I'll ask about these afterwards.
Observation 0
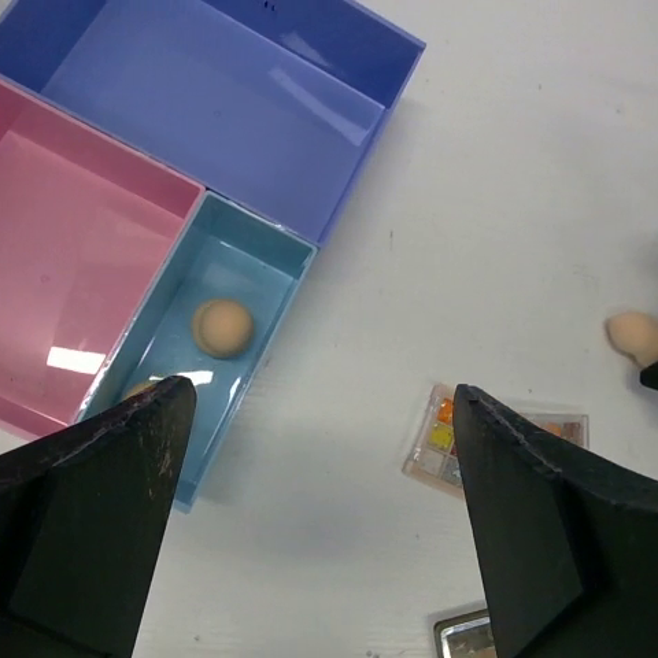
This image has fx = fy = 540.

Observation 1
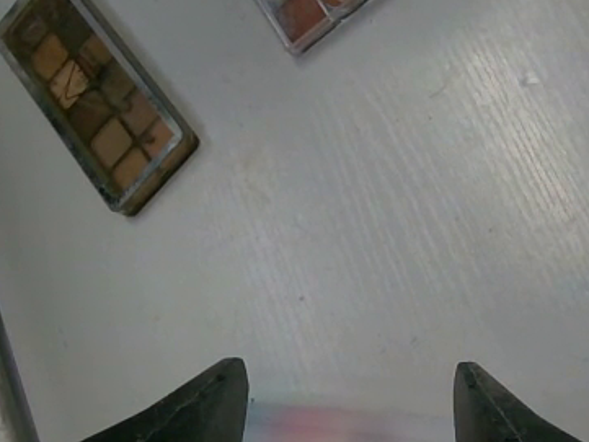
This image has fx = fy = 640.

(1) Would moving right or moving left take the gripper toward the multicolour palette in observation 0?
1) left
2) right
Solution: 2
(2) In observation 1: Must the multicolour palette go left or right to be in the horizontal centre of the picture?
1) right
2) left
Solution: 1
